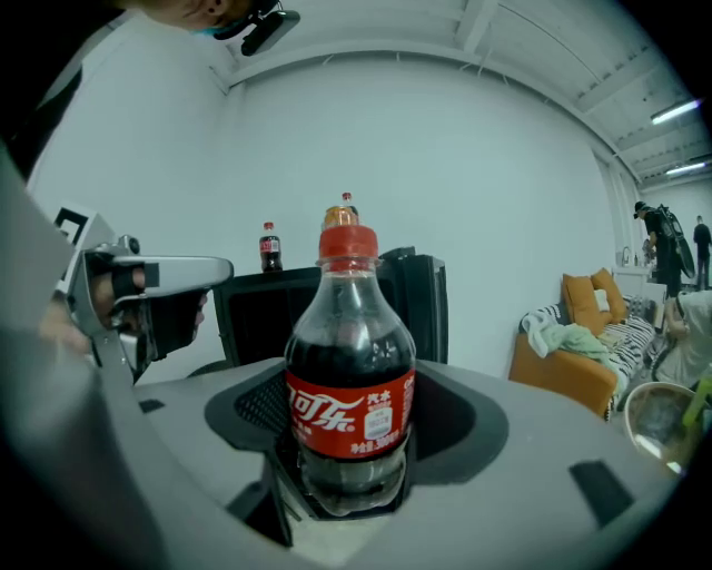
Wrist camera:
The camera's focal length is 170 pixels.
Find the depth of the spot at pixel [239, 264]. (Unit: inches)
The depth is 33.7 inches.
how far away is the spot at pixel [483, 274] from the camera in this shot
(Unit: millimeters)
801 millimeters.
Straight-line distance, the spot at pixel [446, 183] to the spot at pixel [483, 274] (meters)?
Roughly 0.544 meters in a straight line.
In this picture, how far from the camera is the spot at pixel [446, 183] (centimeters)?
About 78.0 centimeters.
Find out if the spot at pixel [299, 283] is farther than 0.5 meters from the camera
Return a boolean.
false
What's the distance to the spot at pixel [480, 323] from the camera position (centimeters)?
I'd say 81.6 centimeters.
